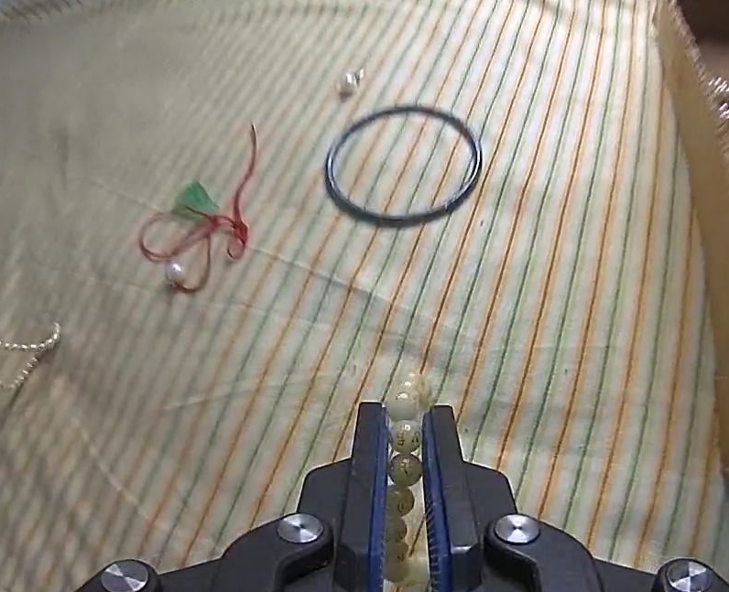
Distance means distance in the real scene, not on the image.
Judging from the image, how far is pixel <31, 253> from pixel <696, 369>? Straight line: 0.322 m.
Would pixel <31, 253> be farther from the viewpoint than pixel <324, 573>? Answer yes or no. Yes
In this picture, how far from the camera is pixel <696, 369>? 0.184 m or so.
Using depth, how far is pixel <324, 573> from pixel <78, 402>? Roughly 0.196 m.
